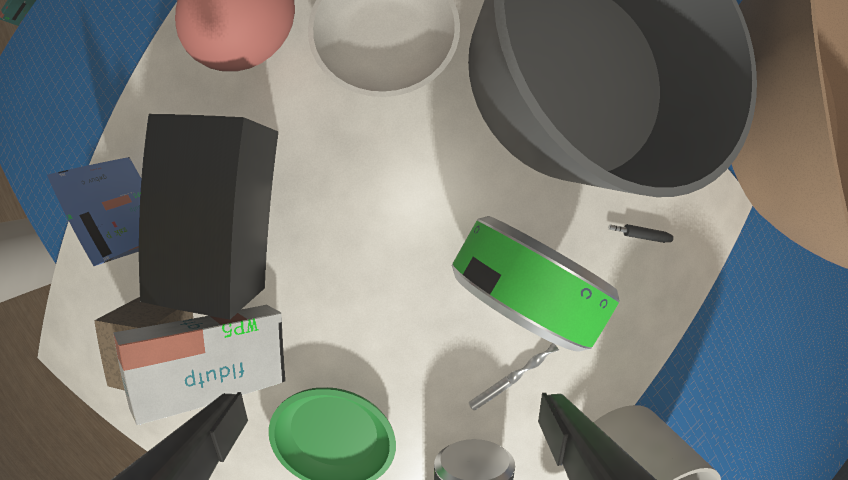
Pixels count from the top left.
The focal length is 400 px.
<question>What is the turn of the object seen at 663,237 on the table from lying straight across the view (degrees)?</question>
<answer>8 deg</answer>
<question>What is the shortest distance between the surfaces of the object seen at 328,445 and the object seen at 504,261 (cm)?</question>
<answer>10 centimetres</answer>
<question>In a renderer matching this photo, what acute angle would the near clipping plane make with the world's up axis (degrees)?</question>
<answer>81 deg</answer>
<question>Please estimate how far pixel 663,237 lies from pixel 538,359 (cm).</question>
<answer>12 centimetres</answer>
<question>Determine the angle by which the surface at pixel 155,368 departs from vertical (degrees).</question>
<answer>44 deg</answer>
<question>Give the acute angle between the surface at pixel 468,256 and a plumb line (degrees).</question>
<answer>13 deg</answer>
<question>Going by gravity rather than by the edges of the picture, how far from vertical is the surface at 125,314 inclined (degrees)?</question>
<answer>0 deg</answer>
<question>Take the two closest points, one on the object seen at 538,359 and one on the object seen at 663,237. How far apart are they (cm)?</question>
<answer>8 centimetres</answer>
